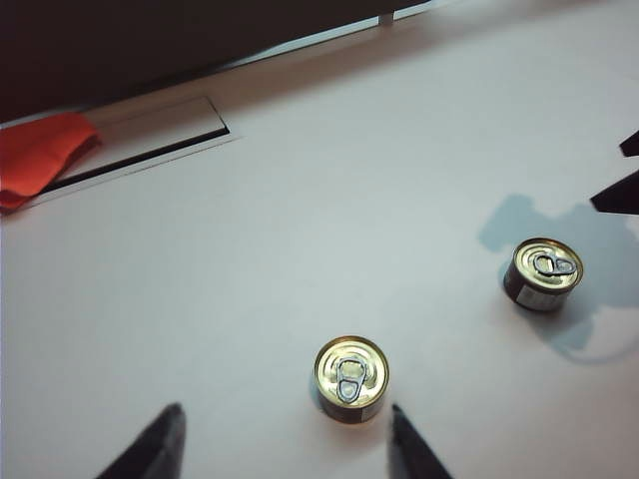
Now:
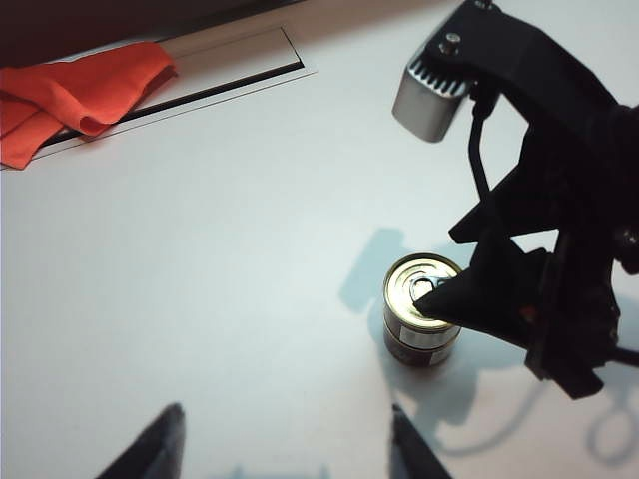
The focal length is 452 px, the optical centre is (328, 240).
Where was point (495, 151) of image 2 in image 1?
[413, 204]
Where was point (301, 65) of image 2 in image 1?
[226, 131]
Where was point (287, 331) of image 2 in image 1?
[223, 398]
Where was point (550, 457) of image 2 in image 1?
out of view
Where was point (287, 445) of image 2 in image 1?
out of view
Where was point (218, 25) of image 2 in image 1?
[143, 94]
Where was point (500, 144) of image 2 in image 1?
[417, 197]
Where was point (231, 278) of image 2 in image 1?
[163, 348]
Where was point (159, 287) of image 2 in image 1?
[85, 365]
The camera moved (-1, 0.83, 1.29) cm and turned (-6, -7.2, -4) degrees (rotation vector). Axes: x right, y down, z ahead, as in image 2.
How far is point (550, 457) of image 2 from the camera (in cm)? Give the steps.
Match in image 1: out of view, so can't triangulate
Estimated depth ≈ 29.0 cm
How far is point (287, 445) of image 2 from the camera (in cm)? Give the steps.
Match in image 1: out of view, so can't triangulate
Estimated depth ≈ 30.8 cm
